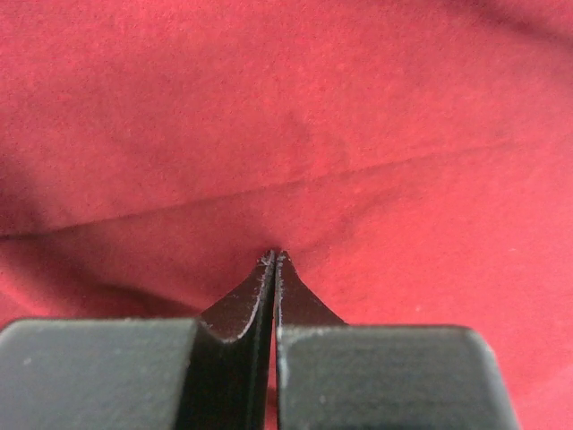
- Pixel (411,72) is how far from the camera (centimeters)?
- That's 12.8 cm.
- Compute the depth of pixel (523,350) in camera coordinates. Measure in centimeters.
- About 20.3 cm.
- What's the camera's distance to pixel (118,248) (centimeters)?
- That's 12.7 cm.
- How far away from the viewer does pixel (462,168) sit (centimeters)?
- Estimated at 14.6 cm.
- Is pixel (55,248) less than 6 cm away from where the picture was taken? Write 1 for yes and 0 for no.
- 0
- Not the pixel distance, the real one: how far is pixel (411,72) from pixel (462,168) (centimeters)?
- I get 4.7 cm.
